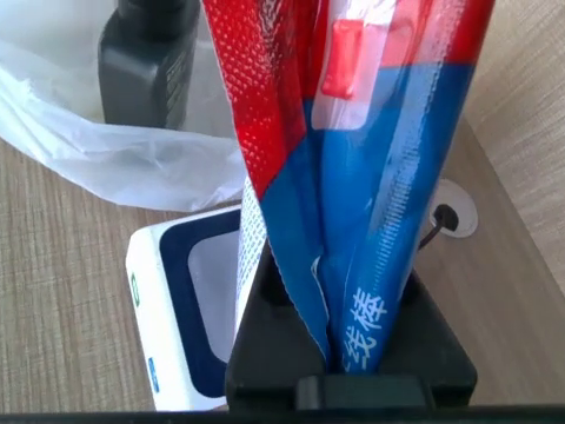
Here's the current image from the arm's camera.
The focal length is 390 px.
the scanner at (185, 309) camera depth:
6.7 inches
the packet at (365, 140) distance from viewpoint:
2.4 inches
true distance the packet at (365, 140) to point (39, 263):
8.2 inches
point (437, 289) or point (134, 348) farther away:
Point (437, 289)
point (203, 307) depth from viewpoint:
6.7 inches
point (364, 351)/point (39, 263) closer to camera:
Point (364, 351)
